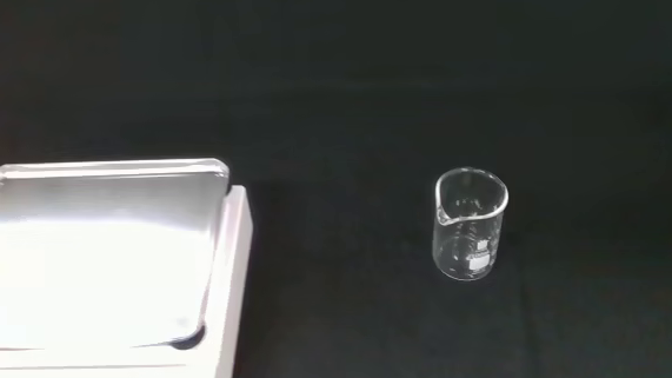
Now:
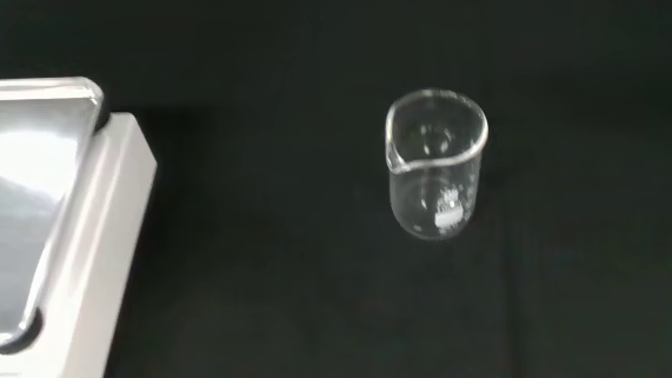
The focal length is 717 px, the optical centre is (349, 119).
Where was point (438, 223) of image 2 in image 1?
[471, 266]
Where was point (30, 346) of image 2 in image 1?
[195, 346]
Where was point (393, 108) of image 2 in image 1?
[440, 179]
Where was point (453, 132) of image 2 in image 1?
[481, 199]
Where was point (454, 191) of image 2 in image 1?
[484, 240]
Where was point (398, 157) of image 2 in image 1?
[445, 215]
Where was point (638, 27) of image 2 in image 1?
[609, 126]
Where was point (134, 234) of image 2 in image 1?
[244, 276]
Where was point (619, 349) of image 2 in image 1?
[607, 357]
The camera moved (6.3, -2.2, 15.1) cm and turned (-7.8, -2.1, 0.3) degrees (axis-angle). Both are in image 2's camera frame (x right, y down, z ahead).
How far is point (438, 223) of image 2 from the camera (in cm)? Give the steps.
Same point in image 1: (471, 266)
Lens distortion: small
Corrected for the turn = (471, 266) rotated by (7.8, 2.1, -0.3) degrees = (496, 166)
Shift in x = 496 - 438 = 58 px
Pixels from centre = 496 - 349 = 147 px
Depth = (focal length × move right - pixels from centre × move ahead) / shift = (717 × 6.3 - 147 × 15.1) / 58 = (4517.1 - 2219.7) / 58 = 2297.4 / 58 = 39.6 cm
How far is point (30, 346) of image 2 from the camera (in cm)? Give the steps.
Same point in image 1: (195, 346)
Lens distortion: small
Corrected for the turn = (195, 346) rotated by (7.8, 2.1, -0.3) degrees = (228, 242)
Shift in x = 228 - 30 = 198 px
Pixels from centre = 228 - 349 = -121 px
Depth = (focal length × move right - pixels from centre × move ahead) / shift = (717 × 6.3 - (-121) × 15.1) / 198 = (4517.1 - (-1827.1)) / 198 = 6344.2 / 198 = 32.0 cm
